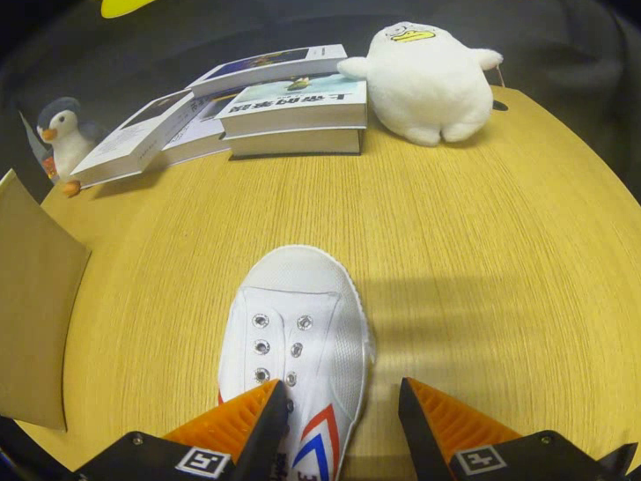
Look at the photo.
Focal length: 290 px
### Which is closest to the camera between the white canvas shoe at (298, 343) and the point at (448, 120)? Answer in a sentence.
Of the white canvas shoe at (298, 343) and the point at (448, 120), the one in front from the camera's view is the white canvas shoe at (298, 343).

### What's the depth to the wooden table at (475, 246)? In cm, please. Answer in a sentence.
The z-distance from the camera to the wooden table at (475, 246) is 21.3 cm.

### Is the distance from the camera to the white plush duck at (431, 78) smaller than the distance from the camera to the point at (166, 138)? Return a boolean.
true

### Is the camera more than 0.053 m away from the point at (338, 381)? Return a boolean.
true

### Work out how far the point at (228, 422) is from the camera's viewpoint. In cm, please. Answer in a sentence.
The point at (228, 422) lies at roughly 9.1 cm from the camera.

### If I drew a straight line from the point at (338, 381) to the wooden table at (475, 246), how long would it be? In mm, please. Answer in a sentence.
The segment joining the point at (338, 381) and the wooden table at (475, 246) has a length of 165 mm.

